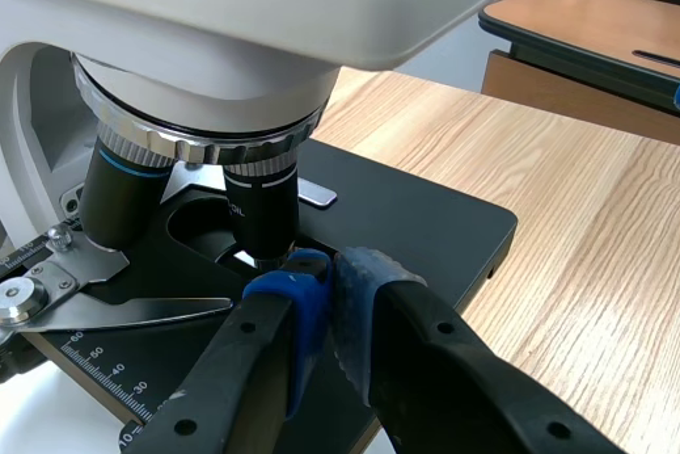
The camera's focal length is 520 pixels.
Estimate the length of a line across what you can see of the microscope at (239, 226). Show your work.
Actual span ≈ 21.0 cm
Edges: (4, 226), (515, 226)
Span in pixels = 515 - 4 = 511 px
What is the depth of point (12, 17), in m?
0.127
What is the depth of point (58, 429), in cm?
27.8
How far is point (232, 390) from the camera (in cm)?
7.8
